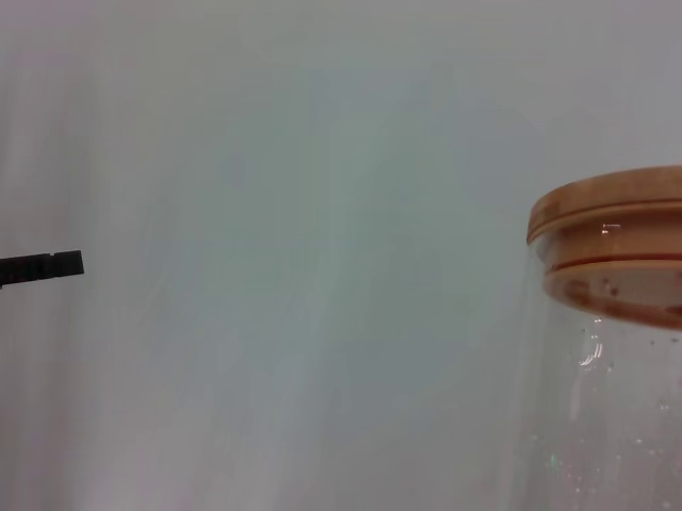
What distance is pixel 122,125 from the camera at?
A: 8.7 cm
B: 15.1 cm
C: 26.1 cm
D: 45.1 cm

D

How far does pixel 328,158 lie from the point of view of this shot?
A: 59.8 cm
B: 42.7 cm

B

I need to know which of pixel 307,131 and pixel 635,364 is farther from the camera.
A: pixel 307,131
B: pixel 635,364

A

the depth at pixel 350,352?
A: 41.4 cm
B: 89.3 cm

A

What's the straight distance from pixel 242,40 over to pixel 307,131?
A: 3.7 cm
B: 7.8 cm

B

Estimate the camera's range to pixel 242,40.
A: 44.2 cm
B: 26.5 cm
C: 9.6 cm
D: 16.0 cm

A

Depth to pixel 133,136, please.
A: 155.6 cm
B: 83.6 cm
C: 45.0 cm

C

How far do you reckon pixel 350,352 is from pixel 635,364?
A: 28.9 cm
B: 16.8 cm

B

